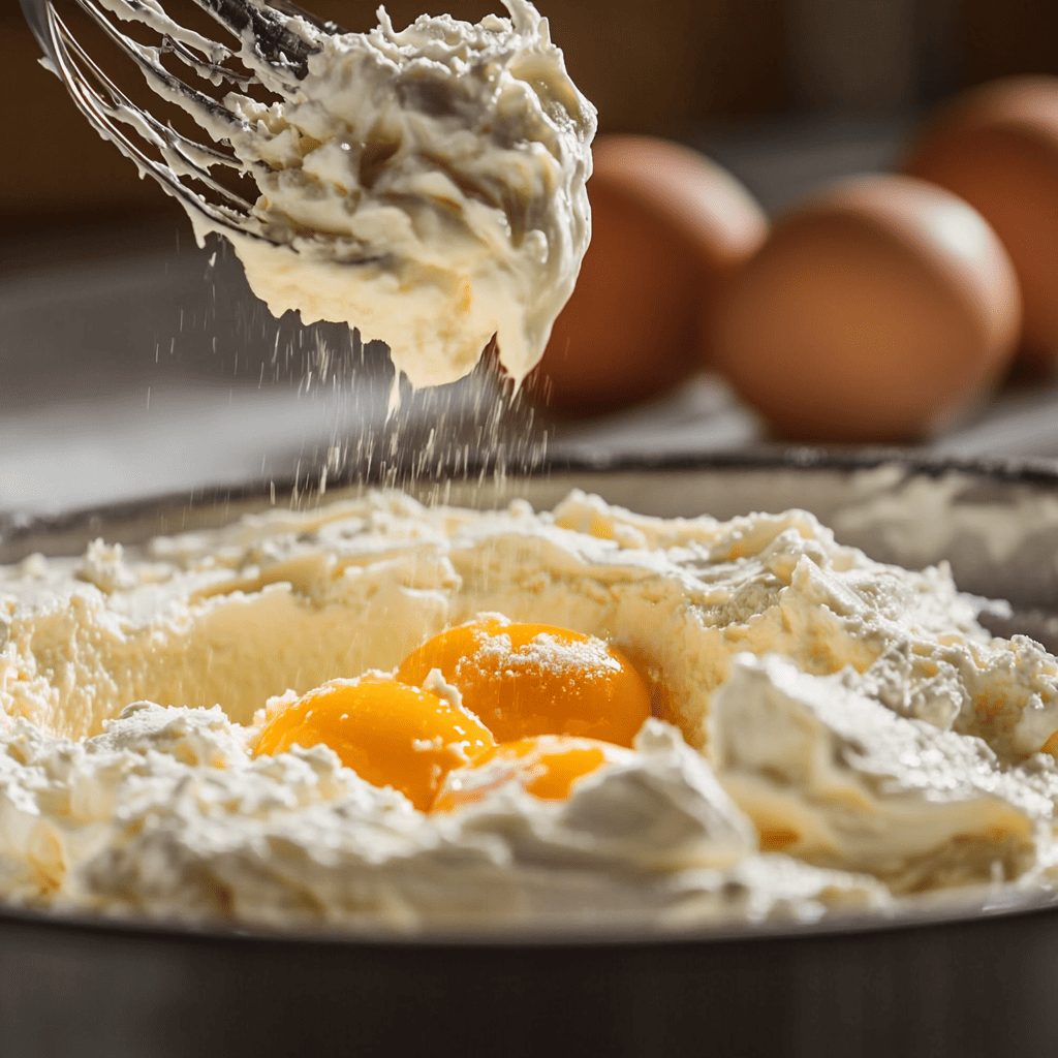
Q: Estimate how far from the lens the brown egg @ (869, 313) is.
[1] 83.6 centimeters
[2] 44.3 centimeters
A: 2
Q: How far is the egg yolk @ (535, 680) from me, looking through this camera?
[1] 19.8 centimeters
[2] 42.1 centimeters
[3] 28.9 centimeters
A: 3
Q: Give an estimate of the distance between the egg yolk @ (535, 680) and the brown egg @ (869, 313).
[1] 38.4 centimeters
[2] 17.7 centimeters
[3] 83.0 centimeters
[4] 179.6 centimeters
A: 2
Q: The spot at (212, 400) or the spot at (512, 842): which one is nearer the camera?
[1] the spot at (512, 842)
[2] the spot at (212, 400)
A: 1
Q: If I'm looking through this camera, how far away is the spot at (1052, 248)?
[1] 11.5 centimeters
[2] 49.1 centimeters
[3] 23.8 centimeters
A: 2
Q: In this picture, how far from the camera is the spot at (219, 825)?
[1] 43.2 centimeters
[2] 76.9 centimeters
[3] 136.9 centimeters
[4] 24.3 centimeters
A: 4
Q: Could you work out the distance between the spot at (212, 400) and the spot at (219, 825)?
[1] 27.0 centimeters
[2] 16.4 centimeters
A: 1
